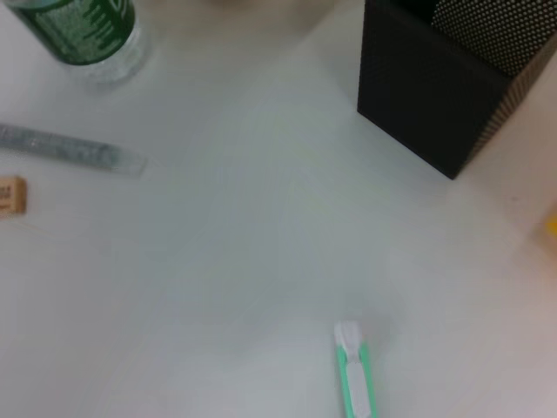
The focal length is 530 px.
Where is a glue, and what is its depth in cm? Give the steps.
Pixel: (70, 148)
Edge pixels: (69, 163), (74, 137)
Size in the image = √((74 − 69)² + (163 − 137)²) = 26 px
True size ≈ 1.6 cm
Distance from the camera = focal length × true size ÷ size in the image = 530 × 1.6 ÷ 26 = 32.6 cm
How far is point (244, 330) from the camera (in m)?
0.29
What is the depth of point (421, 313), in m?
0.28
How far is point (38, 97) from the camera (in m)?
0.34
